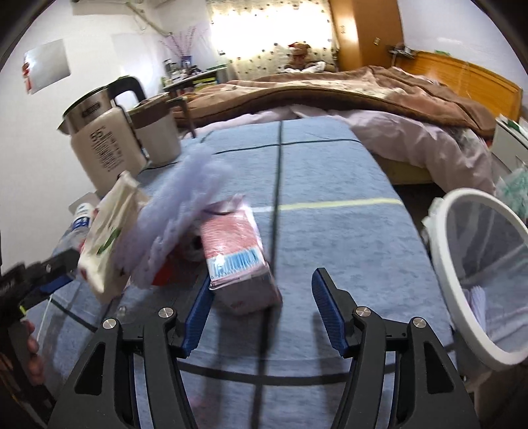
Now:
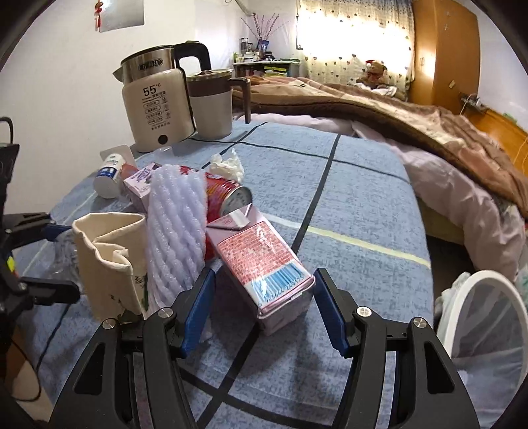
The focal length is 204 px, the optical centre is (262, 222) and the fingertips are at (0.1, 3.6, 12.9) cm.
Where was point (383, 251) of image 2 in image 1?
[354, 204]
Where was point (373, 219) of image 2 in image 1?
[335, 181]
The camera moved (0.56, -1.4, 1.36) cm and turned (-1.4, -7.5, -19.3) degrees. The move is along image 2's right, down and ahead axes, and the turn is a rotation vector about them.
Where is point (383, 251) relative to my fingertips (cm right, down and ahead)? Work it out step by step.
Match in image 1: (354, 204)
Lens distortion: too large to triangulate
Depth ≈ 16.0 cm
Right of the camera ≈ 11.0 cm
Down from the camera ≈ 2.7 cm
Offset = (right, down, depth) − fingertips = (11.0, 2.7, 16.0) − (0.1, 3.6, 12.9) = (10.9, -0.9, 3.1) cm
If I closed now, would that point be between the fingertips? no
